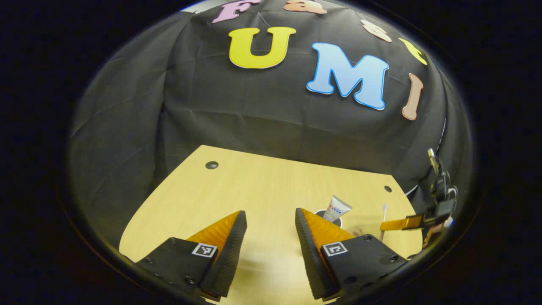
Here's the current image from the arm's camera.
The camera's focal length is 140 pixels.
Not the pixel distance, the real one: how far is pixel (246, 110) from pixel (242, 149)? [centimeters]
=> 22.8 cm
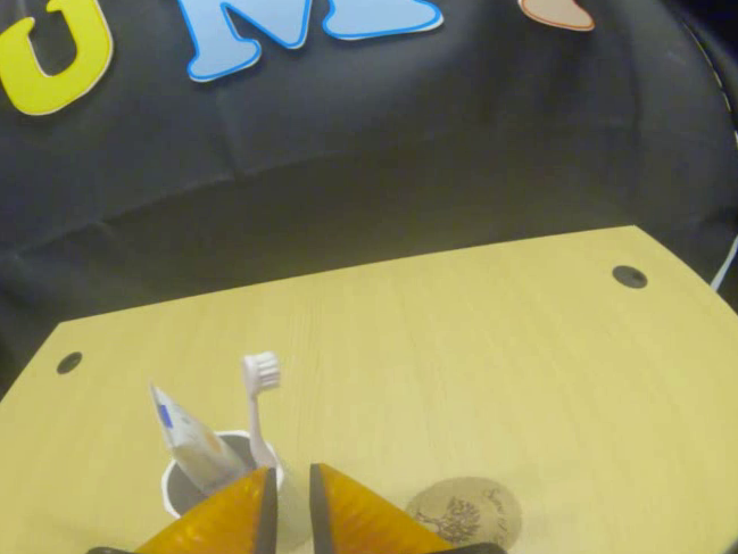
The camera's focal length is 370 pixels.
Not the pixel distance, the real one: how far is pixel (123, 411) from pixel (188, 151)? [centimeters]
=> 40.4 cm
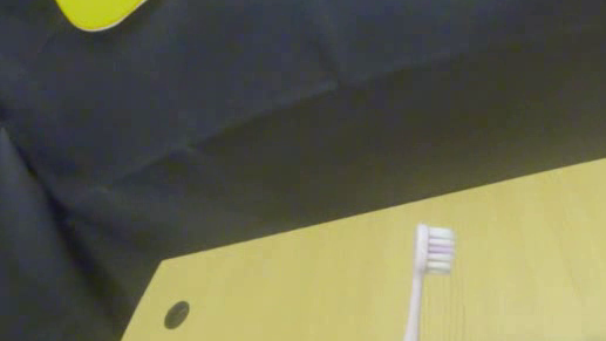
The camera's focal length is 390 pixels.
Not the pixel distance, the real one: how far is pixel (182, 164) from pixel (394, 177)? [centimeters]
=> 32.7 cm
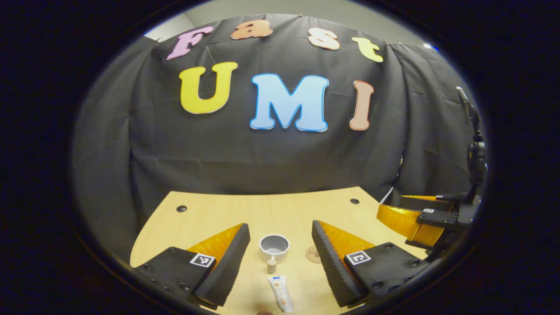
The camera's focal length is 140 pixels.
Not the pixel distance, the real one: how far is pixel (221, 122) from pixel (359, 167)? [centimeters]
=> 82.0 cm
